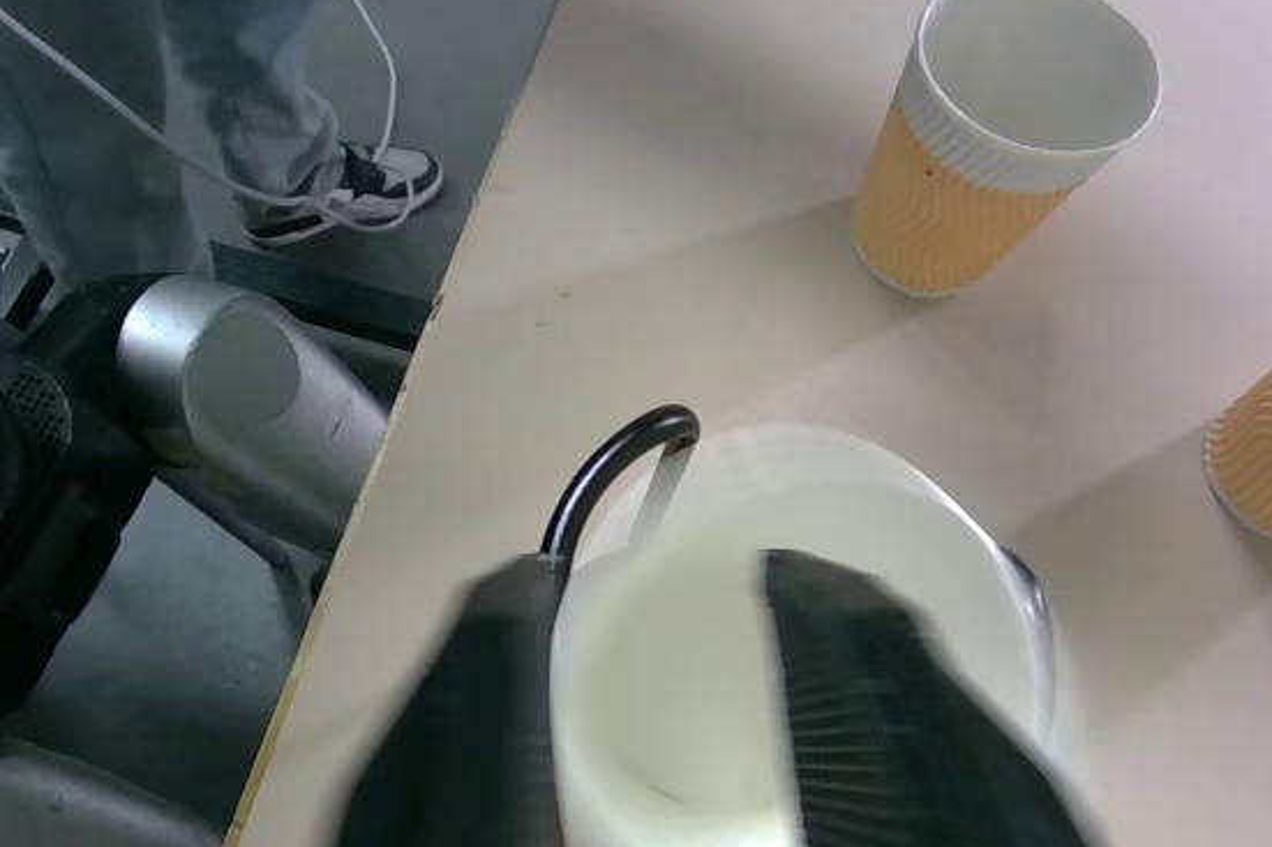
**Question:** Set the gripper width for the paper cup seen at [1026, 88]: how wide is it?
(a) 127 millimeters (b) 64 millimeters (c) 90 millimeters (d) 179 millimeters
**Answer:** b

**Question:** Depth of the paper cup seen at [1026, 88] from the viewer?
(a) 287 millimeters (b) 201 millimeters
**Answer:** a

